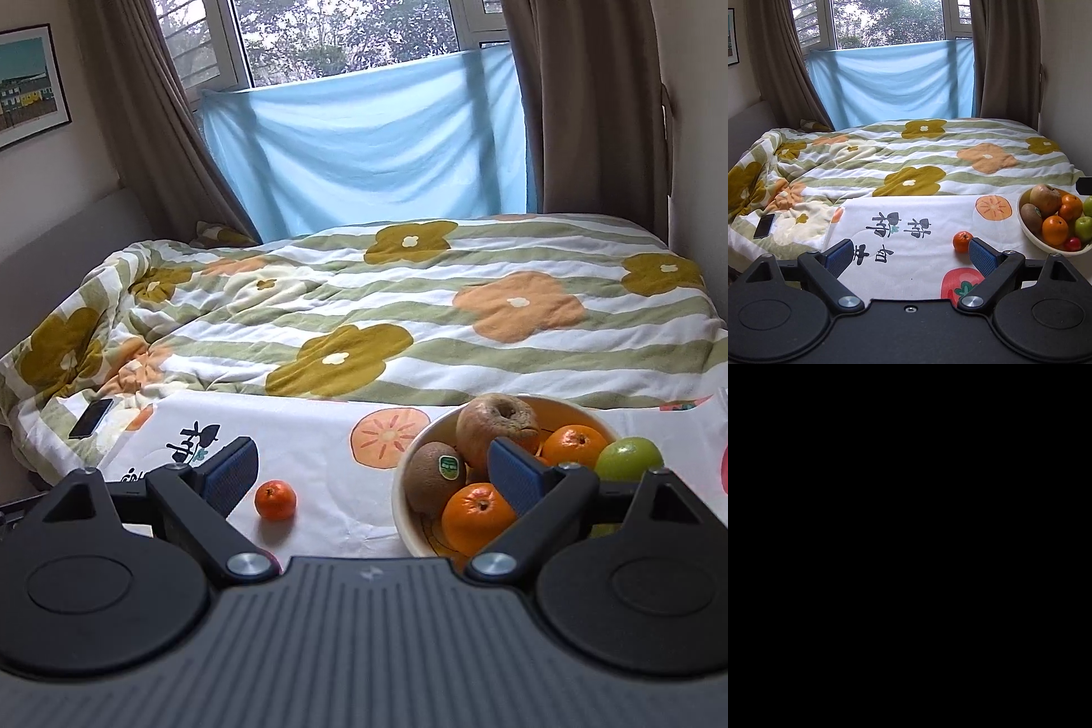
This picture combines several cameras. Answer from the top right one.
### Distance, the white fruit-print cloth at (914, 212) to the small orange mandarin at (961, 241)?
About 13.6 centimeters apart.

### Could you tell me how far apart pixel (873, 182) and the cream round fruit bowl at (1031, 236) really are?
Just about 68.2 centimeters.

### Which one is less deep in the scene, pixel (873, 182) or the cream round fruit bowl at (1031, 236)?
It looks like the cream round fruit bowl at (1031, 236) is nearer.

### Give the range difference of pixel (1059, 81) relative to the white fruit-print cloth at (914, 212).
It's 54.5 centimeters deeper.

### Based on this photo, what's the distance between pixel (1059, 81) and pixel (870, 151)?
That's roughly 128.4 centimeters.

